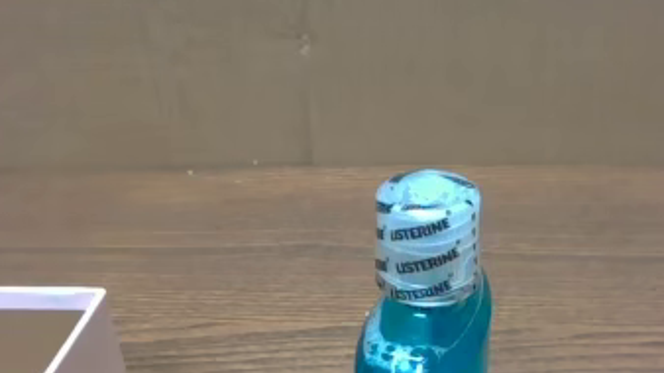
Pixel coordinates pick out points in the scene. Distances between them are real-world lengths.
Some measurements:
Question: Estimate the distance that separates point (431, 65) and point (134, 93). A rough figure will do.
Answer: 290 mm.

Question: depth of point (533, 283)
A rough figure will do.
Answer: 441 mm.

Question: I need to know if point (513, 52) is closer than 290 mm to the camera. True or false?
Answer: False.

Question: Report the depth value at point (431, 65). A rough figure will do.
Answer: 586 mm.

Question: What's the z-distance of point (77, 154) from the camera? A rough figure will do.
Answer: 666 mm.

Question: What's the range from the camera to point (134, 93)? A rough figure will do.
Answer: 629 mm.

